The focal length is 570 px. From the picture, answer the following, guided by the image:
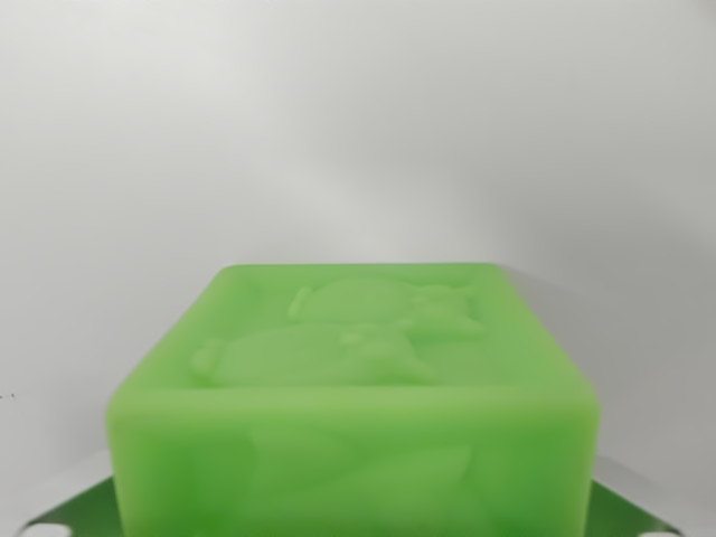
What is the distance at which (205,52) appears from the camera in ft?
0.331

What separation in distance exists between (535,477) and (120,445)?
50mm

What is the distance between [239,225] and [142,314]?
2.8cm

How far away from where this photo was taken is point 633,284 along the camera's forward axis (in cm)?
11.3

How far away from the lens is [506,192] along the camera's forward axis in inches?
4.24

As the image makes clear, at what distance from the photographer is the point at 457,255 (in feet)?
0.364

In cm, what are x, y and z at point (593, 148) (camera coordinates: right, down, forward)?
(4.2, -2.3, 10.5)

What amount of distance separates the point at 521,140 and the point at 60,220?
89 mm

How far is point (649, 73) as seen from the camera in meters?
0.102

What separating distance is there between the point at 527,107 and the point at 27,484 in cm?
13.1

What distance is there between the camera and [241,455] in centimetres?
6.7

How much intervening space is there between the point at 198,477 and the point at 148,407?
0.035 ft

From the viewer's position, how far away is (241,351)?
3.03 inches

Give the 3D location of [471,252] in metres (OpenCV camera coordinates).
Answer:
(0.021, -0.004, 0.111)

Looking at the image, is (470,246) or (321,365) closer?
(321,365)

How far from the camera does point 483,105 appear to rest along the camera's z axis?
10.3cm

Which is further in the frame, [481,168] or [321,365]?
[481,168]

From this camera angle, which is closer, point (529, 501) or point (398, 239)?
point (529, 501)

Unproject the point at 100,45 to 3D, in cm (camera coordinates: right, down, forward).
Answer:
(-4.7, -4.0, 10.0)

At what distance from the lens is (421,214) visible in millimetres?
109

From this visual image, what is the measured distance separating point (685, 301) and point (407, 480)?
7.6 cm
